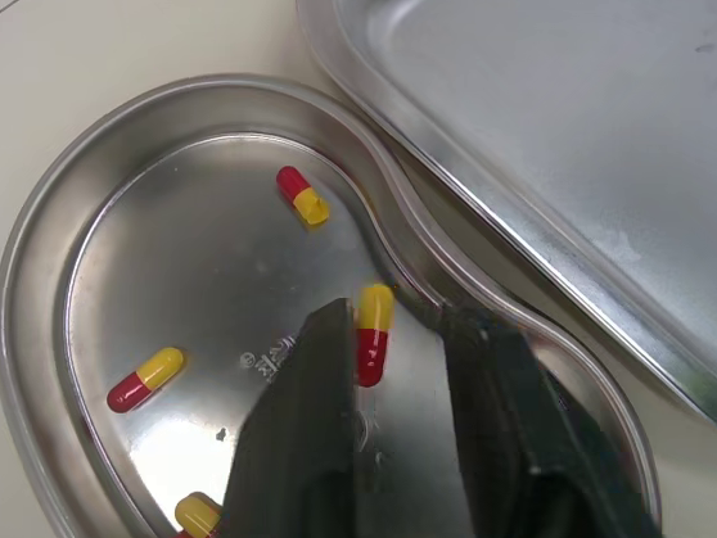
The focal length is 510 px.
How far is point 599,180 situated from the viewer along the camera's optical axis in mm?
163

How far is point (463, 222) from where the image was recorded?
0.458 feet

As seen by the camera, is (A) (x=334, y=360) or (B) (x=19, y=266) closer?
(A) (x=334, y=360)

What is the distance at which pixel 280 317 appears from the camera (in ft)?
0.47

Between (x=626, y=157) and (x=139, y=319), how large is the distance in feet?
0.53

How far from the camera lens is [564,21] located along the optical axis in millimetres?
176

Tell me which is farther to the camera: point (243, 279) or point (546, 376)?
point (243, 279)

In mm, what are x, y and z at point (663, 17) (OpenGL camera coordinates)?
(108, 89, -178)

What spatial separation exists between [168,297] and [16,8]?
13.3 cm

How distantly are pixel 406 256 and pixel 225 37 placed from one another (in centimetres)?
10.4

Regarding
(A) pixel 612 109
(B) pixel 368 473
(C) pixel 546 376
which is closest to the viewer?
(C) pixel 546 376

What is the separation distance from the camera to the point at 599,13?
17.7cm

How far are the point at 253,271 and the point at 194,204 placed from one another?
2.7cm

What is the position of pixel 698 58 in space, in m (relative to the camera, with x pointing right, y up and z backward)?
(0.119, 0.074, -0.175)

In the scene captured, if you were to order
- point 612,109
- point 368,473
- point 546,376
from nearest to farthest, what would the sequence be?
1. point 546,376
2. point 368,473
3. point 612,109

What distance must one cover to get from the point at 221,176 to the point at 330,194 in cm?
3.3

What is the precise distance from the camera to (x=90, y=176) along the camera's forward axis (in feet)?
0.47

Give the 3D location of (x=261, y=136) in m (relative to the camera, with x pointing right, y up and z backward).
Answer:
(-0.030, 0.040, -0.154)

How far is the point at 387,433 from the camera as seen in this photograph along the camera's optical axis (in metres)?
0.13

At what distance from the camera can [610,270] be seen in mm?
153

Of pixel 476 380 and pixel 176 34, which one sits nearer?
pixel 476 380

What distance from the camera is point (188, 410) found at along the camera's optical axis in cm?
13.4

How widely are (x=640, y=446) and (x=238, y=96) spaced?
0.14 metres
